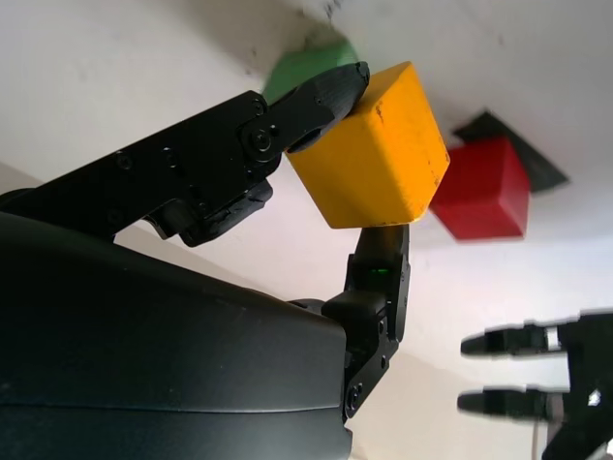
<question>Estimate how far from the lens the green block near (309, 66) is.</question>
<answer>20.9 cm</answer>
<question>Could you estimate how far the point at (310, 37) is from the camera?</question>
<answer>21.4 cm</answer>
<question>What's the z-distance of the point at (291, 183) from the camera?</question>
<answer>37.1 cm</answer>
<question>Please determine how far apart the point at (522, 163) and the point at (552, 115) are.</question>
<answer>4.3 cm</answer>
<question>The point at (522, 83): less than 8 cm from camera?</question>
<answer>no</answer>
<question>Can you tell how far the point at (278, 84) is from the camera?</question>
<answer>21.5 cm</answer>
